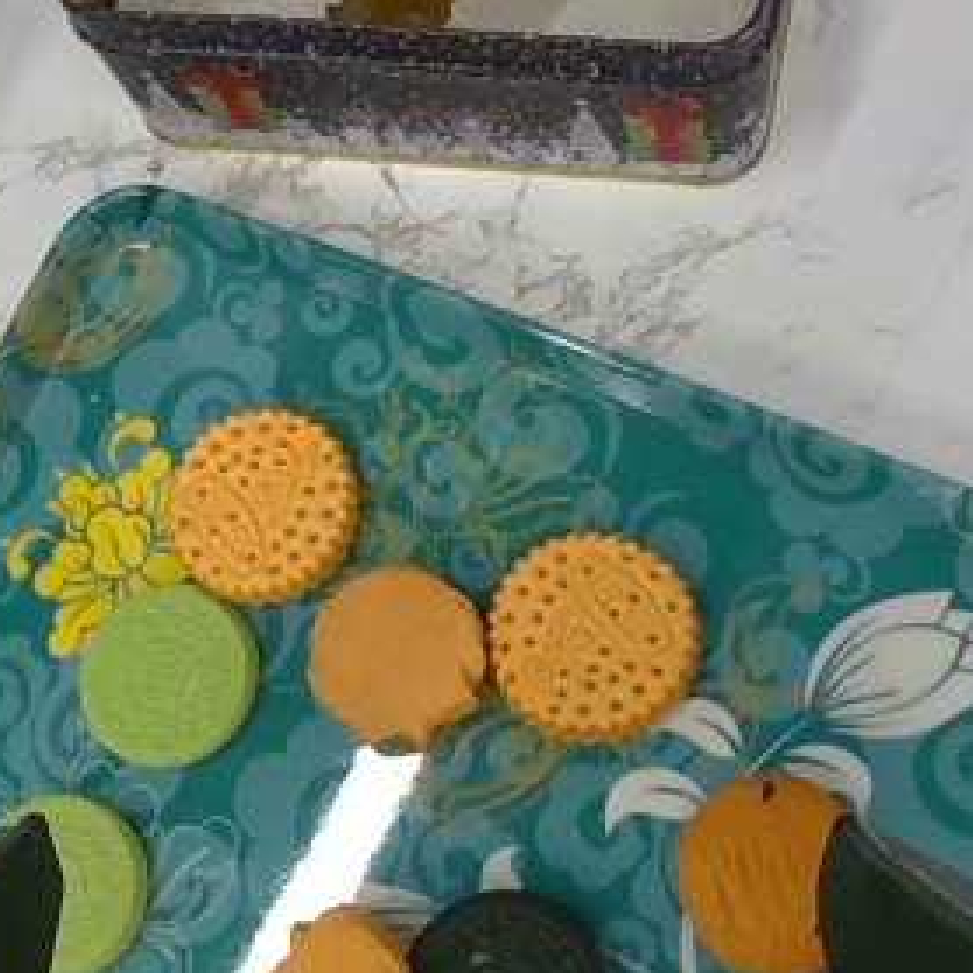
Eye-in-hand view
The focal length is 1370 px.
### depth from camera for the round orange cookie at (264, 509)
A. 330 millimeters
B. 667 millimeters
A

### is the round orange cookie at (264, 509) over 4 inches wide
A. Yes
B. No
B

